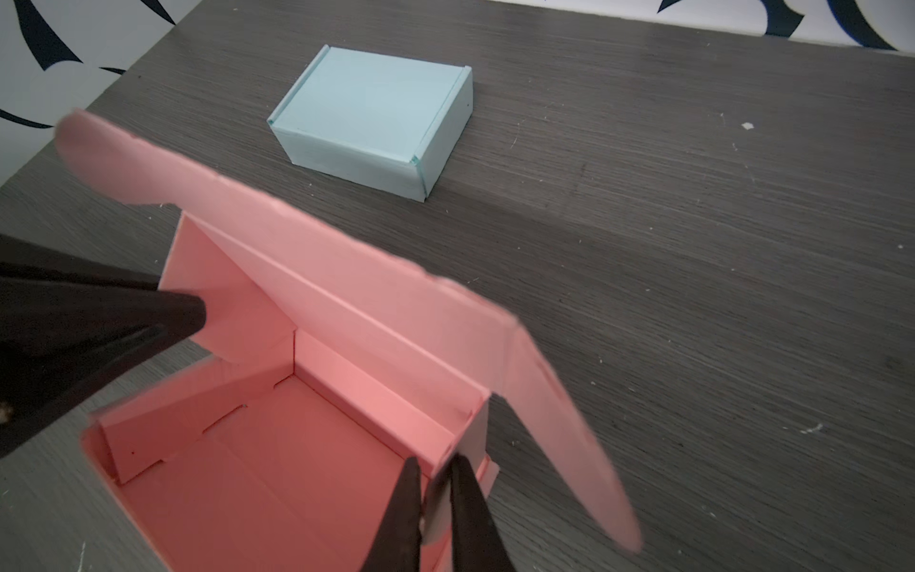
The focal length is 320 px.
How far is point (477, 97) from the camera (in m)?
0.313
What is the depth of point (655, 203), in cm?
23.8
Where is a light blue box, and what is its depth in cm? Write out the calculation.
Pixel: (370, 117)
Opposite edges: (350, 180), (387, 55)
Size in pixels = sqrt((387 - 350)^2 + (180 - 55)^2) = 130 px
True size ≈ 11.1 cm
Distance = focal length * true size / size in pixels = 320 * 11.1 / 130 = 27.3 cm
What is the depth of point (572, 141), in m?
0.273
